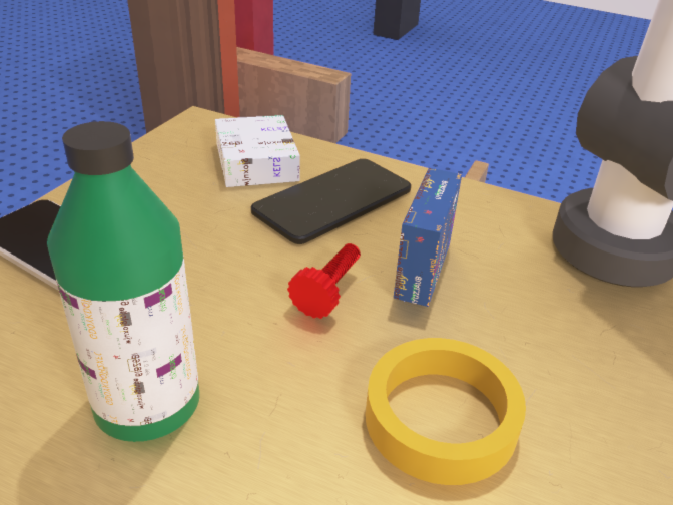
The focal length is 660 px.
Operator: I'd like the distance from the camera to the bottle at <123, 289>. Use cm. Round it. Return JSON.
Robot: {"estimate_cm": 33}
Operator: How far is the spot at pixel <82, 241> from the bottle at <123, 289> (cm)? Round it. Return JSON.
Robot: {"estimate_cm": 3}
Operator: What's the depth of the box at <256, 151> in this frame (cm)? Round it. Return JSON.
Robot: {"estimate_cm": 64}
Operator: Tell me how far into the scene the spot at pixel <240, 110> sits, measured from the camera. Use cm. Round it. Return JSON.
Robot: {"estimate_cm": 273}
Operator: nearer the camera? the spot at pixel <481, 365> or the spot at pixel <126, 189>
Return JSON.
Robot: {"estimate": "spot at pixel <126, 189>"}
